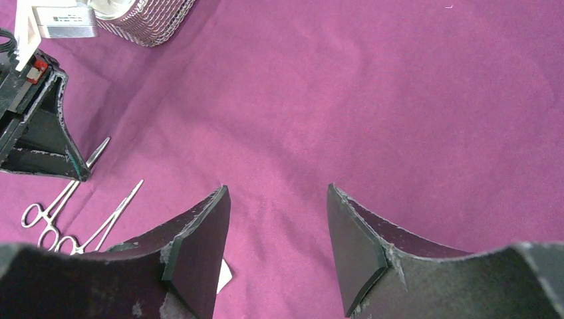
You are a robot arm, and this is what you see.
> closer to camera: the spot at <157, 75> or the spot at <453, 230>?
The spot at <453, 230> is in front.
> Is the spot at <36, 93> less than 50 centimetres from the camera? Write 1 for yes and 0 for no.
1
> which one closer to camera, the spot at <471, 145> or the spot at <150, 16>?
The spot at <471, 145> is closer to the camera.
